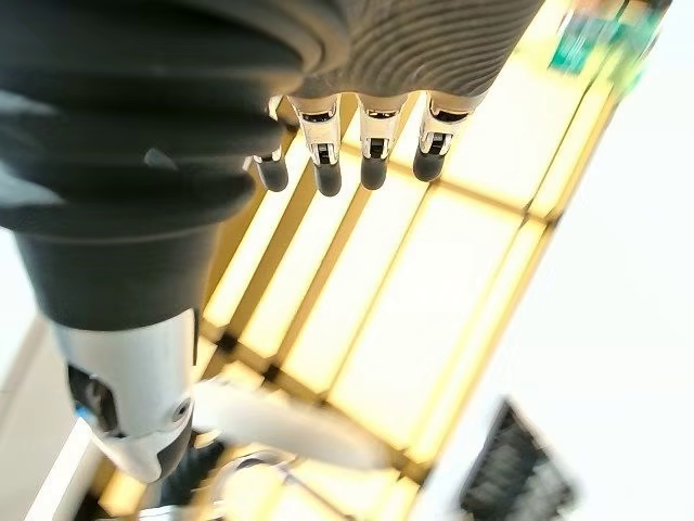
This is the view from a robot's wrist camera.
The distance from the camera to pixel (x=175, y=323) is 7.1 cm.
Judging by eye, pixel (x=64, y=343) is 6.8 cm from the camera.
The range from the camera to pixel (x=440, y=161) is 16.5 cm.
The camera sees pixel (x=426, y=65) at a depth of 8.4 cm.
As the crow flies, pixel (x=175, y=323) to pixel (x=111, y=414) is 3.0 cm.
Taking depth into account, pixel (x=64, y=343) and pixel (x=440, y=161) are 15.9 cm apart.
